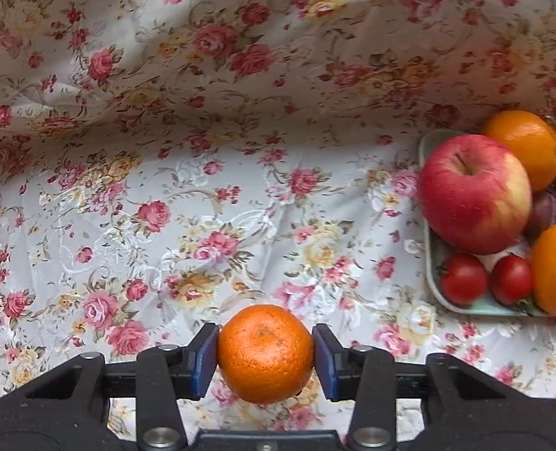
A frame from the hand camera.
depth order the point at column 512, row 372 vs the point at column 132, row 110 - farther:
point at column 132, row 110
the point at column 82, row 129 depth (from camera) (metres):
0.272
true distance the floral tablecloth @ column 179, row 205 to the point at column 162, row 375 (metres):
0.178
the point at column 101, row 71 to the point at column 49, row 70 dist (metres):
0.056
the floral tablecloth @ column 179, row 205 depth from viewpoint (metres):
0.248
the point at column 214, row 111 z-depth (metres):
0.271
